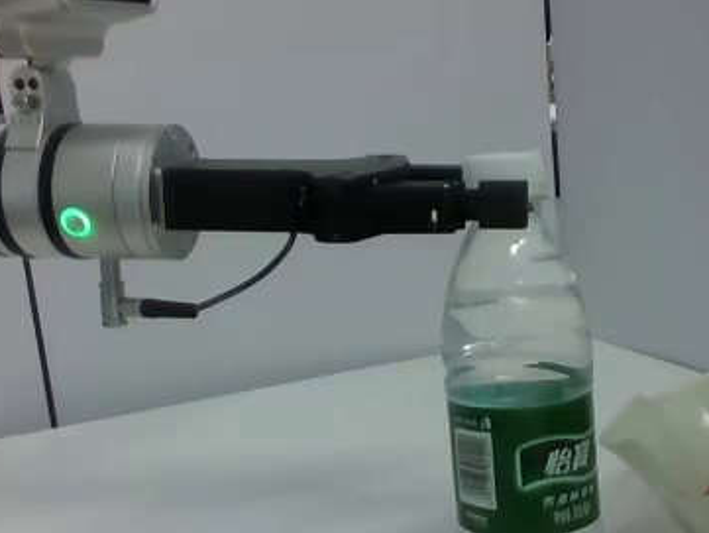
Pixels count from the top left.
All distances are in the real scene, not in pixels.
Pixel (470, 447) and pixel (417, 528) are 124 mm apart.
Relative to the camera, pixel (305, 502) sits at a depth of 633 mm.
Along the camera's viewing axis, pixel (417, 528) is 578 mm out.
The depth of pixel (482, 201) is 457 mm.
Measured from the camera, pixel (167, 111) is 854 mm away.
